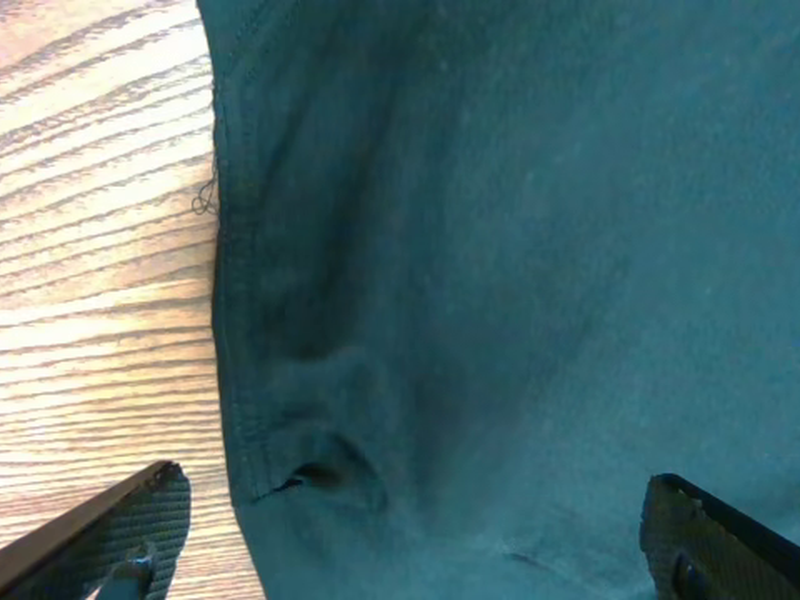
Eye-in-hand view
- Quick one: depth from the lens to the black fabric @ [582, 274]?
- 182 mm
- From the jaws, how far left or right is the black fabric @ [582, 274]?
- Right 55 mm
